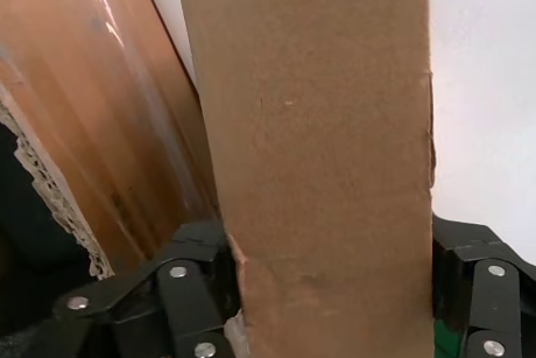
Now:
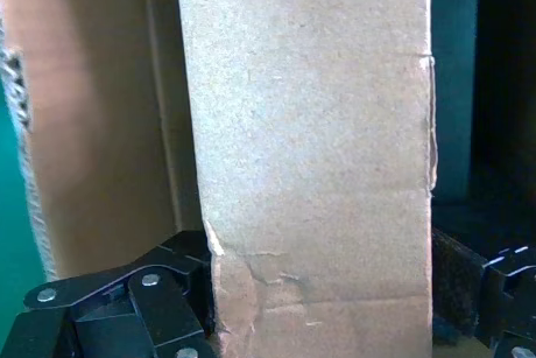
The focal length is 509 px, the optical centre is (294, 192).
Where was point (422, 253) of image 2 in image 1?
moved
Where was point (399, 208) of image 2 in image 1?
moved
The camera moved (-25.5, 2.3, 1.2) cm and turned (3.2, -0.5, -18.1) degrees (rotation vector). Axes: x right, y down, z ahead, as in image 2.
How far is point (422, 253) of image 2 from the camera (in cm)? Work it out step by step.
Match in image 1: it moved, so can't triangulate
Depth ≈ 12.7 cm
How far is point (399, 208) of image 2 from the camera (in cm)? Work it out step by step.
Match in image 1: it moved, so can't triangulate
Depth ≈ 12.4 cm
